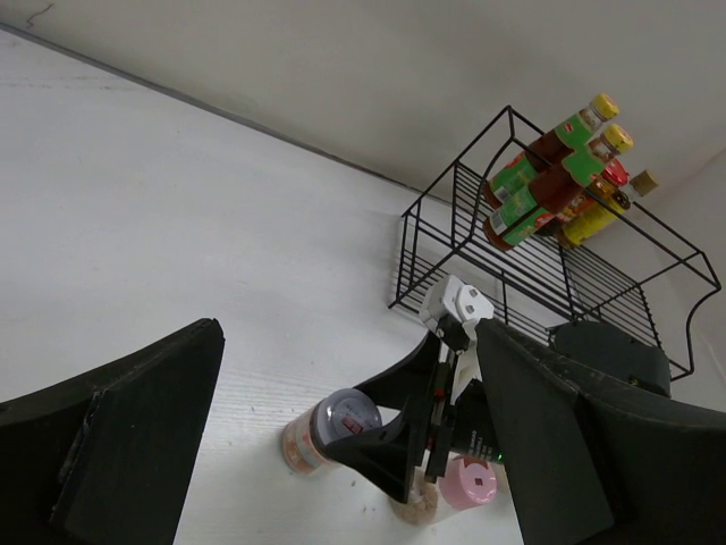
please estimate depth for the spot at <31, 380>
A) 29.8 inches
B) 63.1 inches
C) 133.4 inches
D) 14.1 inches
D
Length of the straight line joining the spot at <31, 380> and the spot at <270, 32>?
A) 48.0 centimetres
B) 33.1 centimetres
A
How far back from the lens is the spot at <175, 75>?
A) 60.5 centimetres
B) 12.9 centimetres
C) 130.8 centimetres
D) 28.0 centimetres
A
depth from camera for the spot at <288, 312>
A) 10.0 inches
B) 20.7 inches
B
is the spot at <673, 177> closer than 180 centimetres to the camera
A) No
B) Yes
B
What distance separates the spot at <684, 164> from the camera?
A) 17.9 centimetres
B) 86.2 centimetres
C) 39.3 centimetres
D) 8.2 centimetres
B
